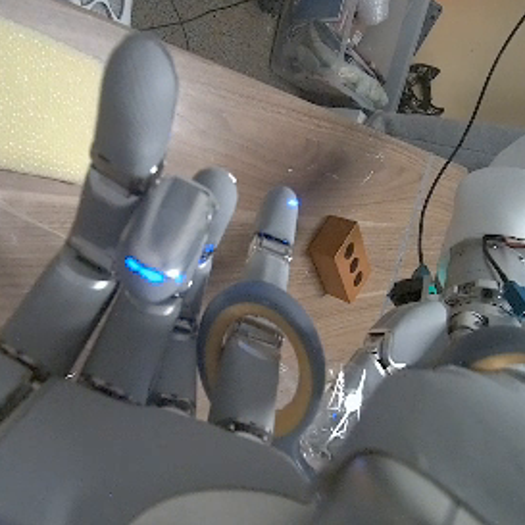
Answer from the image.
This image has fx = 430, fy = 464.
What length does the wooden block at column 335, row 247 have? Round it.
Approximately 0.11 meters

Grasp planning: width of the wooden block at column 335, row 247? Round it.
Approximately 0.07 meters

